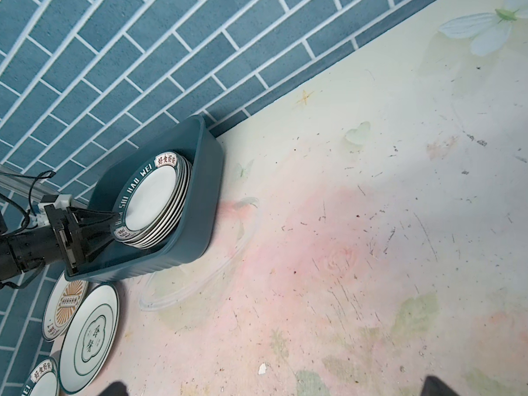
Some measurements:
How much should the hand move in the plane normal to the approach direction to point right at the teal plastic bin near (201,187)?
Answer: Left 10cm and down 7cm.
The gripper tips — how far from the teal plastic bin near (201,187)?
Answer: 39cm.
